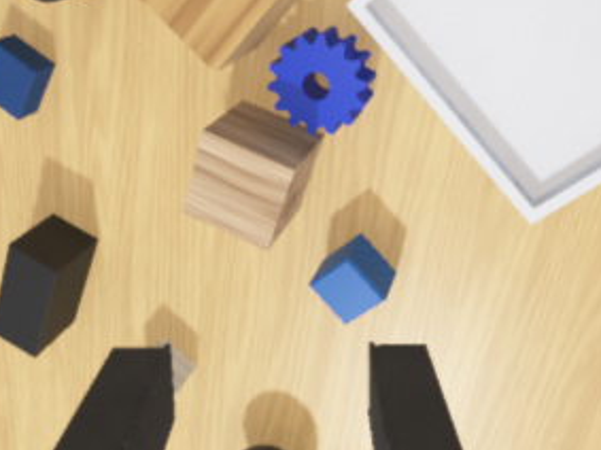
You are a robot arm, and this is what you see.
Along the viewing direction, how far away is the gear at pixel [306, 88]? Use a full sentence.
Along the camera's viewing axis, the gear at pixel [306, 88] is 27.0cm out.
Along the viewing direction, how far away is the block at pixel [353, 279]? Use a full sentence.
Along the camera's viewing axis, the block at pixel [353, 279] is 28.9cm out.
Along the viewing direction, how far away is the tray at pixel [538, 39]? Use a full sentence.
Along the camera's viewing axis, the tray at pixel [538, 39] is 24.1cm out.
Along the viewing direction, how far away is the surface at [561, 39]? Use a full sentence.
Along the camera's viewing axis, the surface at [561, 39] is 23.9cm out.
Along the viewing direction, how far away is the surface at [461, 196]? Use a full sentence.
Along the camera's viewing axis, the surface at [461, 196] is 28.2cm out.
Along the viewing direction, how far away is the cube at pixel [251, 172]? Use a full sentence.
Along the camera's viewing axis, the cube at pixel [251, 172] is 26.4cm out.
